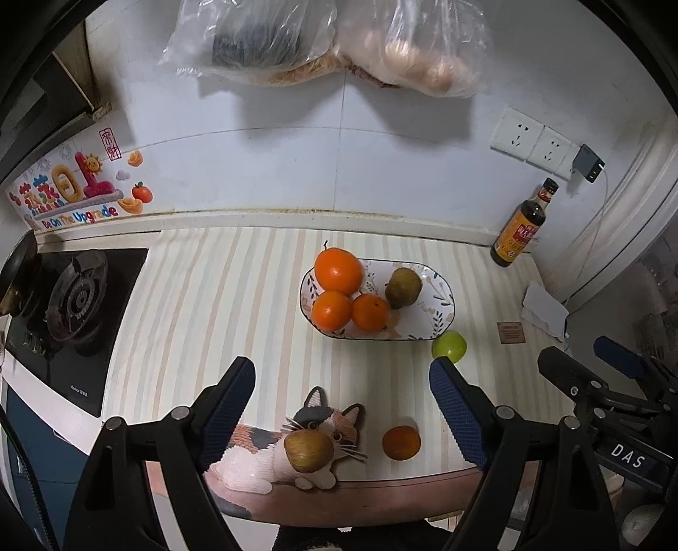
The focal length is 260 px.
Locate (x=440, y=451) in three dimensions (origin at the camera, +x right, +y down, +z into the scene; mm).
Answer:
(165, 270, 345)

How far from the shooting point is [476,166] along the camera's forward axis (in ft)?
1.346

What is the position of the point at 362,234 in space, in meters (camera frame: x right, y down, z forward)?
(0.050, -0.119, 0.569)

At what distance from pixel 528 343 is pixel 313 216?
21.66 inches

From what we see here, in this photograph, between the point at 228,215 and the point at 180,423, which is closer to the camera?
the point at 180,423

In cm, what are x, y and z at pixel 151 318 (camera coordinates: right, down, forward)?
(-38.1, 6.2, 42.3)

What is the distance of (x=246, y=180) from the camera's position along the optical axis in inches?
18.13

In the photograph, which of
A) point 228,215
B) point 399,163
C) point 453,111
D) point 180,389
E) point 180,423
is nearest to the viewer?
point 180,423

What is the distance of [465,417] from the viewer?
0.076 metres

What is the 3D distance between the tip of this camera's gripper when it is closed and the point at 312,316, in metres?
0.272

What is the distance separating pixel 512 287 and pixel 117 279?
3.125 ft

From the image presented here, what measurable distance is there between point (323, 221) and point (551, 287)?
632mm

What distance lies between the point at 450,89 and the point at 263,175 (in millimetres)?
365

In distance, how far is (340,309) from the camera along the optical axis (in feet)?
1.303

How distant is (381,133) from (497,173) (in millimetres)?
253

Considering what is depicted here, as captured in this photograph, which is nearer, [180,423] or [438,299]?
[180,423]

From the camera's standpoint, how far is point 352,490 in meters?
0.309

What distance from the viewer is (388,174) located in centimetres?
45.2

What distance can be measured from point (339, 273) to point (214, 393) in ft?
1.142

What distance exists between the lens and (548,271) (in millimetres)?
550

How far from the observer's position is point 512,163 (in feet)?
1.270

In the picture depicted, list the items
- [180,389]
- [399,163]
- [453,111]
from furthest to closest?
[399,163], [180,389], [453,111]

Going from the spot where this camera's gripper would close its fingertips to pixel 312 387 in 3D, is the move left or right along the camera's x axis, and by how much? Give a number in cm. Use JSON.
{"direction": "left", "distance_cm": 4.4}

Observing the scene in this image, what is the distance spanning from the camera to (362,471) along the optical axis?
0.328 m

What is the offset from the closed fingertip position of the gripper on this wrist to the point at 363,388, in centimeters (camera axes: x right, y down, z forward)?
(3.9, 12.7, 26.9)

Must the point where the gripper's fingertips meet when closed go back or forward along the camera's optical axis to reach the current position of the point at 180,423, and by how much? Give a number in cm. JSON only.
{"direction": "back", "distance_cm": 6.7}
